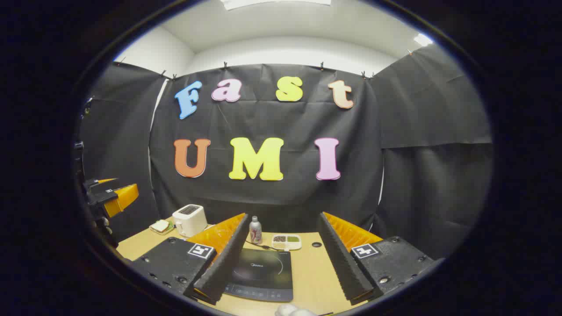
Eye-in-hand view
The distance of the surface at column 209, row 127 from the surface at column 386, row 209 is about 140 centimeters.
The distance of the surface at column 188, row 209 from the surface at column 266, row 258 is about 55 centimeters.
The distance of the surface at column 344, row 181 from the surface at column 238, row 233 is about 90 centimeters.
The depth at the surface at column 209, row 127 is 92 centimeters.
The distance from the camera to the surface at column 245, row 132 is 93 centimeters.
Behind the surface at column 238, row 233, at a greater camera distance, sits the surface at column 386, row 209, by 60 centimeters.
Depth-wise, the surface at column 344, row 181 exceeds the surface at column 188, row 209 by 21 centimeters.
The camera sees the surface at column 266, row 258 at a depth of 46 centimeters.
